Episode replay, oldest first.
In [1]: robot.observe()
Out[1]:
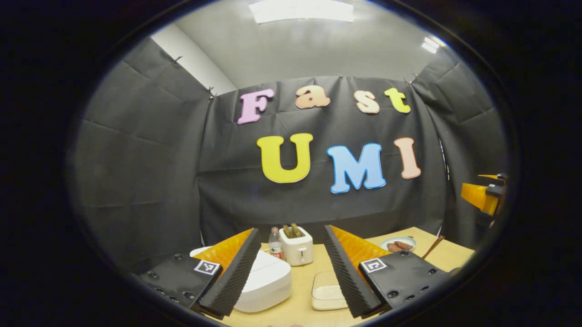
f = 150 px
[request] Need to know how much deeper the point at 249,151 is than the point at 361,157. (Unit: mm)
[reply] about 137 millimeters
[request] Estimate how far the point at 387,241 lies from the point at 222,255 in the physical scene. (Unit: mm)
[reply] about 886 millimeters
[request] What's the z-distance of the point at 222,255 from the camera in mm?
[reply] about 87 millimeters
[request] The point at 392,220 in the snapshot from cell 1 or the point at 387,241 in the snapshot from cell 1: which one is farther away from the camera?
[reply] the point at 392,220 in the snapshot from cell 1
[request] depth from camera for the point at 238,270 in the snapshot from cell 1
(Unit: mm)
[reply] about 75 millimeters
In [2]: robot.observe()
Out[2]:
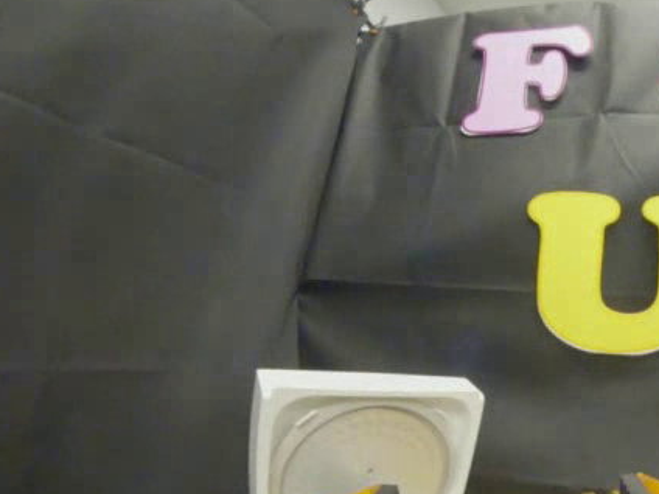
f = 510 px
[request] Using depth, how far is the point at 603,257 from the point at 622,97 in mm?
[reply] about 417 millimeters
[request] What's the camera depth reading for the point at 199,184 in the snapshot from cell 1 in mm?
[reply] about 961 millimeters
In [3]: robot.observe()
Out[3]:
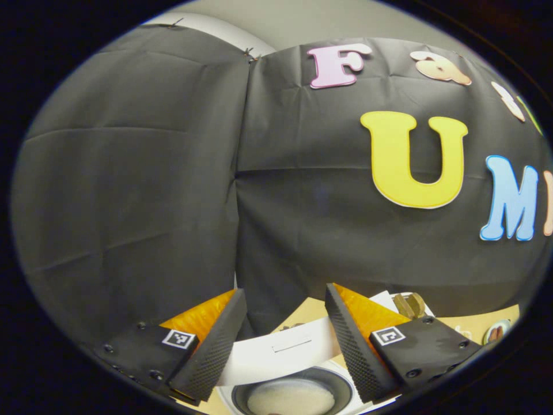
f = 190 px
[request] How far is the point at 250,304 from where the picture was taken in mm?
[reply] about 870 millimeters
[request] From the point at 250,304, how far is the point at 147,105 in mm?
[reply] about 1126 millimeters
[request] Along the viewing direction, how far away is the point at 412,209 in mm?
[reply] about 439 millimeters
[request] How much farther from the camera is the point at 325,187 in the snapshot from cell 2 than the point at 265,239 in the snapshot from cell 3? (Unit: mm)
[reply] 536 millimeters
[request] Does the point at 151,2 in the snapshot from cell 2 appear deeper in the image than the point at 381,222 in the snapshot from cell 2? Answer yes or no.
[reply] no
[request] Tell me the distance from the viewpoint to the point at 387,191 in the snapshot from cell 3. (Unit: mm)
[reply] about 471 millimeters
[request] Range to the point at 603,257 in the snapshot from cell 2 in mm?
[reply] about 809 millimeters
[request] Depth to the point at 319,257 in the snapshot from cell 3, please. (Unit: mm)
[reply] about 612 millimeters
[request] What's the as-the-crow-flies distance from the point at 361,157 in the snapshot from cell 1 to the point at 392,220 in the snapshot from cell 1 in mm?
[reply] about 526 millimeters
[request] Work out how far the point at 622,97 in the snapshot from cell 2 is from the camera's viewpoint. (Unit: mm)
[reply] about 879 millimeters
